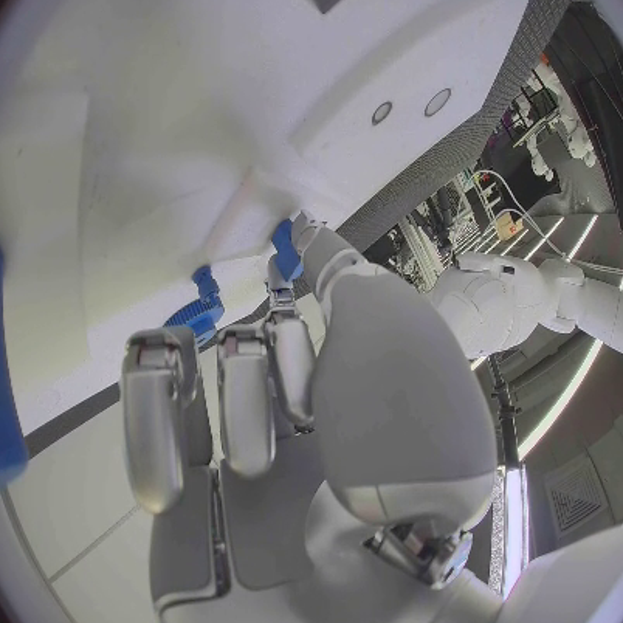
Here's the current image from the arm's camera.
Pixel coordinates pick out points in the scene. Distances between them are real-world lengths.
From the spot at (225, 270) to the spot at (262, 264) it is 4.6 cm.
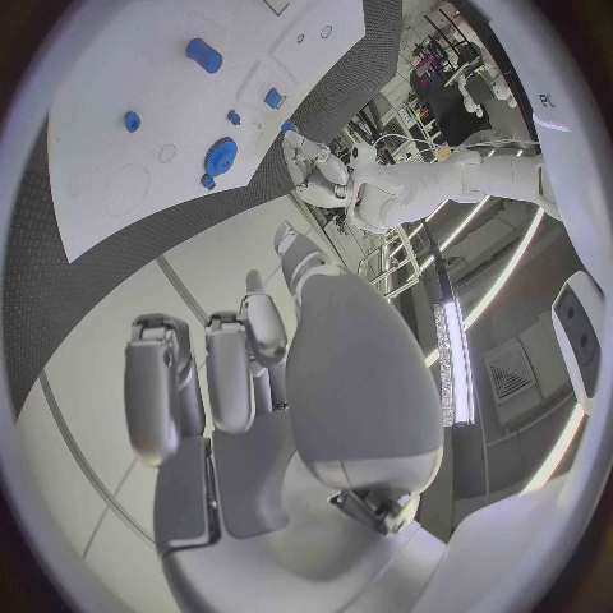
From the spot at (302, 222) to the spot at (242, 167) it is 116.7 cm.
